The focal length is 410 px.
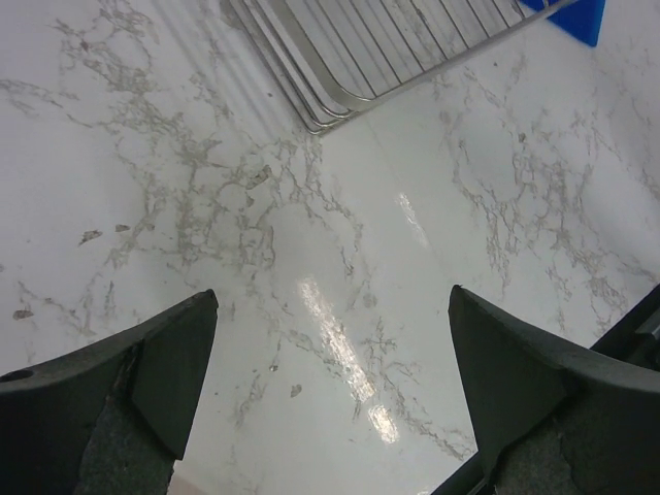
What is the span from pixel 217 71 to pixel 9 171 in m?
0.16

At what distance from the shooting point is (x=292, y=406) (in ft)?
1.01

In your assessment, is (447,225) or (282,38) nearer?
(282,38)

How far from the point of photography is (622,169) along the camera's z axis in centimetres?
47.3

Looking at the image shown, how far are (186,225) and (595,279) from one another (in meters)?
0.42

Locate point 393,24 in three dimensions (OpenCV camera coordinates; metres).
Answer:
(0.055, -0.215, 0.384)

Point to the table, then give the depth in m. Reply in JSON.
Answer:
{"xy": [206, 206], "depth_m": 0.303}

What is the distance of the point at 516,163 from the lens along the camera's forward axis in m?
0.41

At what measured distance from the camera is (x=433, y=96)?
0.39 meters

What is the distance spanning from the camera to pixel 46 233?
265mm

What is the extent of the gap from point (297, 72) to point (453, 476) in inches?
14.67

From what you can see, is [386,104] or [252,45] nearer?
[252,45]

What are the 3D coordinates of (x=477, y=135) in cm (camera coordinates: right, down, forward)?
(14.2, -11.3, 40.2)

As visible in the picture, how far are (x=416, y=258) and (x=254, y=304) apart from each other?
14.8 centimetres

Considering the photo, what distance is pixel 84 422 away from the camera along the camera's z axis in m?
0.07

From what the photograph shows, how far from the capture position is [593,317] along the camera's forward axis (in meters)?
0.43

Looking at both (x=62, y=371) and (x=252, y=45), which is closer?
(x=62, y=371)

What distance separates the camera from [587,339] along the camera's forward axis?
0.42 meters
